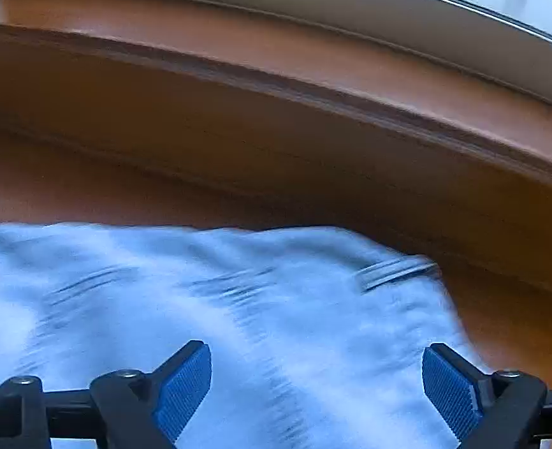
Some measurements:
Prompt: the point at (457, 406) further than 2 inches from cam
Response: Yes

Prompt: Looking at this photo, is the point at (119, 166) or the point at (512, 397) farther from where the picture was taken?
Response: point at (119, 166)

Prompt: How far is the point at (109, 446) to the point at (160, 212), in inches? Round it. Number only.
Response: 9

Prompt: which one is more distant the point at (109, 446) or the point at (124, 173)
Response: point at (124, 173)

